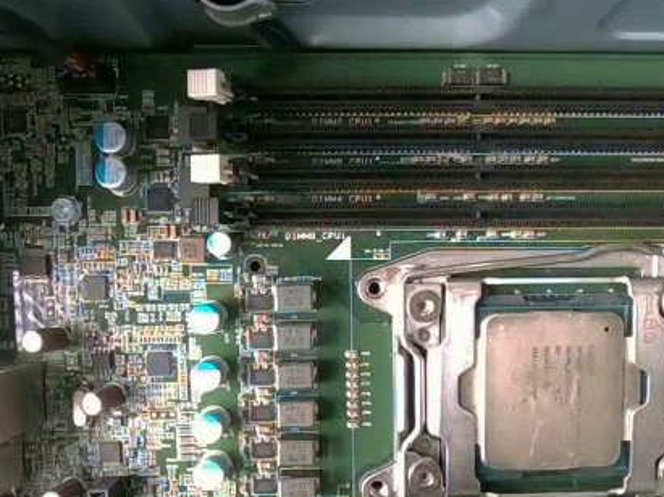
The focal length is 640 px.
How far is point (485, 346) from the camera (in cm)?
17.1
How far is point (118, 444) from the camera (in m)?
0.18
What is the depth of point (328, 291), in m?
0.18
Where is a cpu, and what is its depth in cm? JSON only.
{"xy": [553, 389], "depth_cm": 17.2}
